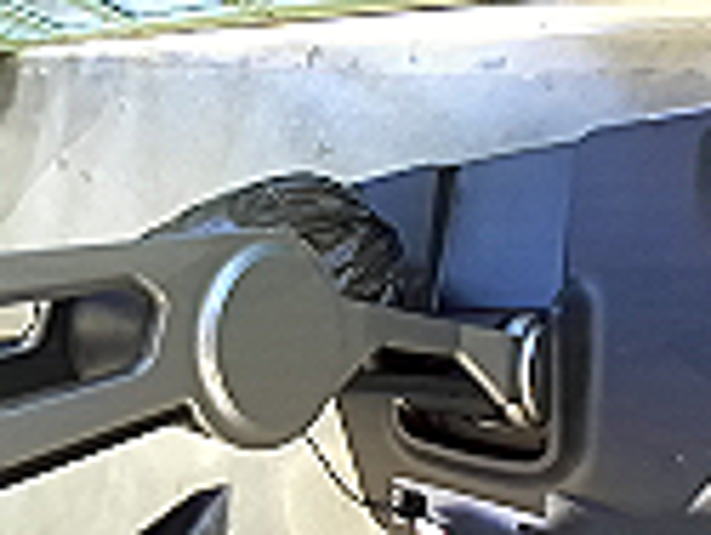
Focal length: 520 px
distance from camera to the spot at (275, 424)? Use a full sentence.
Along the camera's viewing axis, the spot at (275, 424) is 29.7 cm out.
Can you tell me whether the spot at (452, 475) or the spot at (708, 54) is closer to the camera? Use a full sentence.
Comparing the spot at (452, 475) with the spot at (708, 54), the nearer to the camera is the spot at (452, 475).
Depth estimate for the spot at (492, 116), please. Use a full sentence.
The estimated depth of the spot at (492, 116) from the camera is 97.4 cm.
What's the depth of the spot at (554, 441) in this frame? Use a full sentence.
From the lens, the spot at (554, 441) is about 57.6 cm away.
